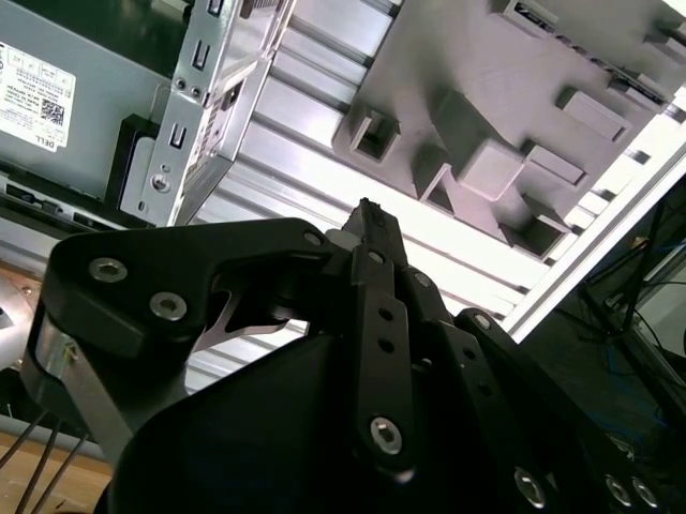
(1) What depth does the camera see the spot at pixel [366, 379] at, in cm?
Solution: Roughly 7.2 centimetres from the viewpoint.
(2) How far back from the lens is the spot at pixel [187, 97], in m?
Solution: Somewhere near 0.182 metres.
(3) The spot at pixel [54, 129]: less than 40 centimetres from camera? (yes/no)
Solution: yes
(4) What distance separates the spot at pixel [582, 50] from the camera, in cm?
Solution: 30.2 centimetres.
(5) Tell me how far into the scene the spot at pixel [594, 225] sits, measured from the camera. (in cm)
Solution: The camera is 39.4 centimetres from the spot at pixel [594, 225].
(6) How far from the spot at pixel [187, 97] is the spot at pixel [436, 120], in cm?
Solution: Roughly 21.7 centimetres in a straight line.
